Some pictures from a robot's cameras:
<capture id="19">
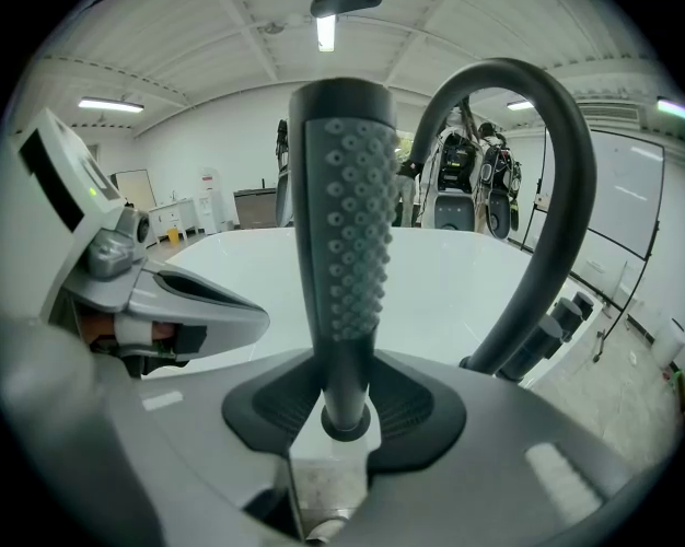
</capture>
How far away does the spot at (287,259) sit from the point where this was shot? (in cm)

70.0cm.

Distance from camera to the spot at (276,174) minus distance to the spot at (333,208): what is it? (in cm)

243.7cm.

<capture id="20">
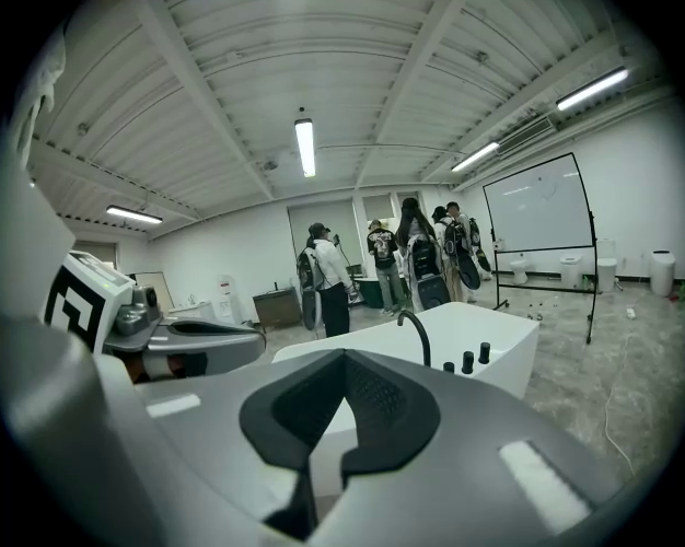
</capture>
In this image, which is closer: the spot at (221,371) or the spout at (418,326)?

The spot at (221,371).

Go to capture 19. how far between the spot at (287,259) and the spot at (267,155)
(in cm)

272.9cm.

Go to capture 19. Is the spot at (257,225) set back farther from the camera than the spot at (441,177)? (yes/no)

Yes.

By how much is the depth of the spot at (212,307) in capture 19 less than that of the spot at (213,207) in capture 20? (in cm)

290.6cm.

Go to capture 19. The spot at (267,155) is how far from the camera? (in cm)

232.9cm.

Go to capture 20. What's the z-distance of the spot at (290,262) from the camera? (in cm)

333.5cm.

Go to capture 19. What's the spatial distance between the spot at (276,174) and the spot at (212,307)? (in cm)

314.1cm.

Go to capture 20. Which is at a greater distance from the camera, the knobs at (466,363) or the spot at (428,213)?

The spot at (428,213).

